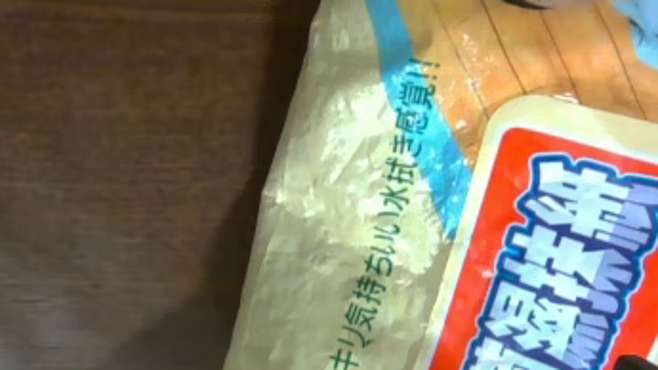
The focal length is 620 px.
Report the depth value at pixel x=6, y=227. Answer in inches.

6.9 in

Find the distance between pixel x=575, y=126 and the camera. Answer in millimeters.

130 mm

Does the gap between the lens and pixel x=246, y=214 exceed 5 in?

yep

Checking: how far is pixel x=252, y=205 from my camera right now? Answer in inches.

6.7 in

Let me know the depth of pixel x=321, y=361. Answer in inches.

5.8 in

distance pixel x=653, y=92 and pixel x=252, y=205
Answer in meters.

0.100 m

